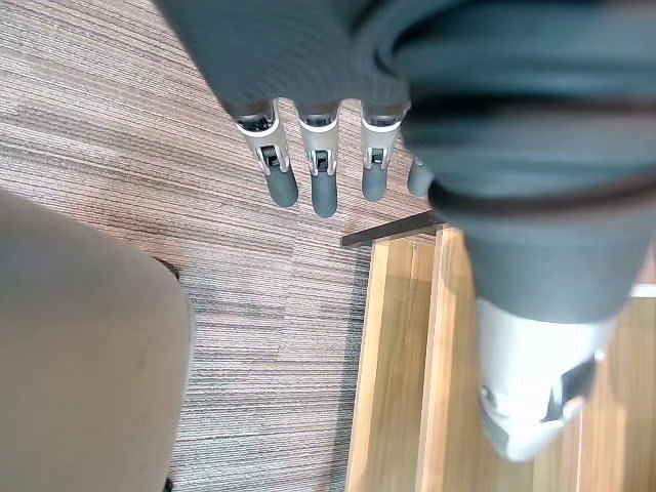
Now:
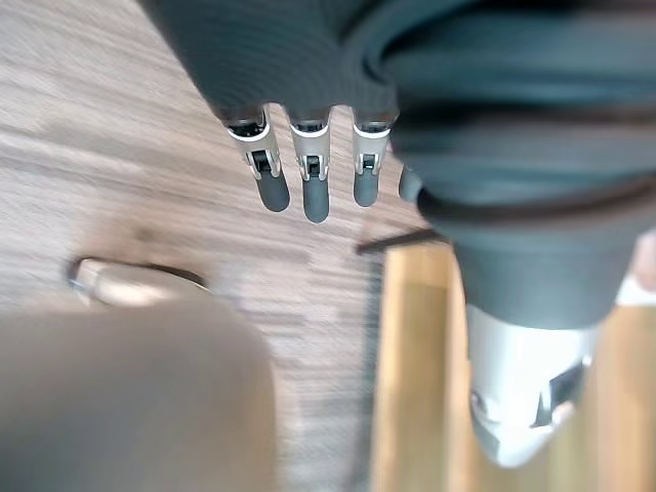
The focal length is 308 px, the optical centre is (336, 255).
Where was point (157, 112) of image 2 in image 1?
[135, 95]
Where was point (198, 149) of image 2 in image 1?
[176, 134]
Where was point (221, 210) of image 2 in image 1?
[200, 198]
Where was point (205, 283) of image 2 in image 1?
[180, 273]
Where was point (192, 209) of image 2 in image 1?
[168, 196]
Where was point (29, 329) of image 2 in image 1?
out of view
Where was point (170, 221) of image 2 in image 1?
[145, 207]
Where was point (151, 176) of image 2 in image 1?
[126, 161]
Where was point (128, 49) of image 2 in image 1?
[107, 31]
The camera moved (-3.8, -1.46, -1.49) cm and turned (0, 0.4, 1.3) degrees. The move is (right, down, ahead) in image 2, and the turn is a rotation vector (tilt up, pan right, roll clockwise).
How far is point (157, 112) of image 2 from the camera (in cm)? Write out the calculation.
Same point in image 1: (135, 95)
Lens distortion: small
Corrected for the turn = (135, 95) rotated by (0, -0.4, -1.3) degrees = (128, 99)
Disparity in x = 128 - 157 = -29 px
Pixels from centre = 128 - 336 = -208 px
Depth = (focal length · move right - pixels from centre · move ahead) / disparity = (308 · (-3.8) - (-208) · (-1.49)) / (-29) = (-1170.4 - 309.92) / (-29) = -1480.32 / (-29) = 51.0 cm
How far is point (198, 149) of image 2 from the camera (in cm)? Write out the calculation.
Same point in image 1: (176, 134)
Lens distortion: small
Corrected for the turn = (176, 134) rotated by (0, -0.4, -1.3) degrees = (171, 137)
Disparity in x = 171 - 198 = -27 px
Pixels from centre = 171 - 336 = -165 px
Depth = (focal length · move right - pixels from centre · move ahead) / disparity = (308 · (-3.8) - (-165) · (-1.49)) / (-27) = (-1170.4 - 245.85) / (-27) = -1416.25 / (-27) = 52.5 cm
